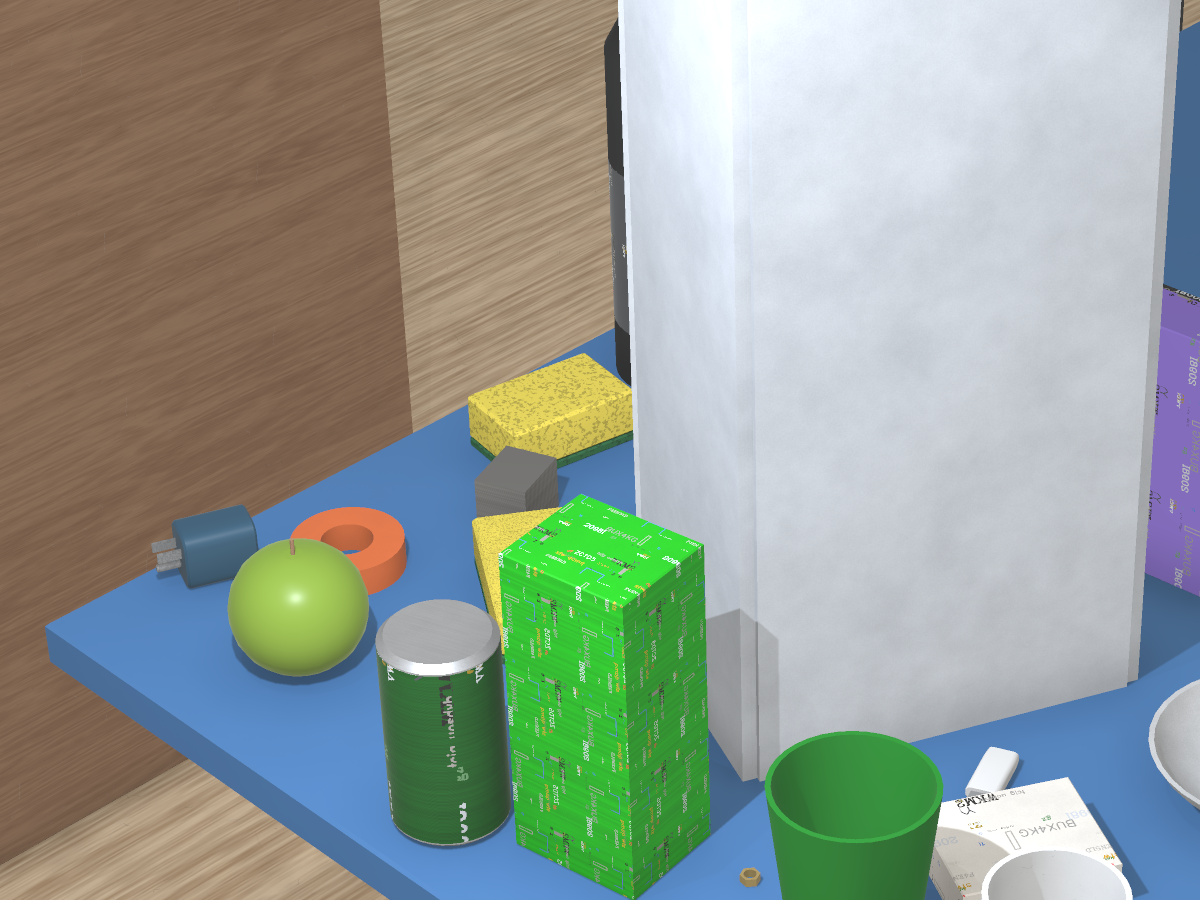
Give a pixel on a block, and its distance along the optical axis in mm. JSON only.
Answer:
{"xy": [517, 483], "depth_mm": 2053}

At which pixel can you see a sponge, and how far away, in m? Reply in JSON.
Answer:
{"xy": [554, 412], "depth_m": 2.116}

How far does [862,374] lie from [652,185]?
0.15m

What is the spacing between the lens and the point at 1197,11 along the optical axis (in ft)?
15.41

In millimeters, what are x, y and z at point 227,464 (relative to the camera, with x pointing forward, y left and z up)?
(3247, 357, -14)

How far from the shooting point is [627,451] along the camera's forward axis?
2.14 m

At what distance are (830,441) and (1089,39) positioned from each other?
0.807ft

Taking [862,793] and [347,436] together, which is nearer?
[862,793]

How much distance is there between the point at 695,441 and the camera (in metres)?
1.81

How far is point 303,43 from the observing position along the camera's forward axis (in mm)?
3107

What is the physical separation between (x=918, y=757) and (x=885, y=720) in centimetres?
17.8

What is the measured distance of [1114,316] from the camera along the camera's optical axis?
1779 millimetres

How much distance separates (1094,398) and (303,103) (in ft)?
4.81

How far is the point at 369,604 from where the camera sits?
201.4 centimetres

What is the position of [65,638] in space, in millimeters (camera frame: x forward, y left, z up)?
(1998, 315, -111)

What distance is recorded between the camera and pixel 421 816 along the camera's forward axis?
1.81 metres

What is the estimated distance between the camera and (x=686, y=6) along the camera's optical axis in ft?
5.47

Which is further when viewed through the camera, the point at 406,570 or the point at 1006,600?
the point at 406,570

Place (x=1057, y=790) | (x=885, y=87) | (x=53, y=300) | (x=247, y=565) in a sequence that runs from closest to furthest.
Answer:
(x=885, y=87)
(x=1057, y=790)
(x=247, y=565)
(x=53, y=300)
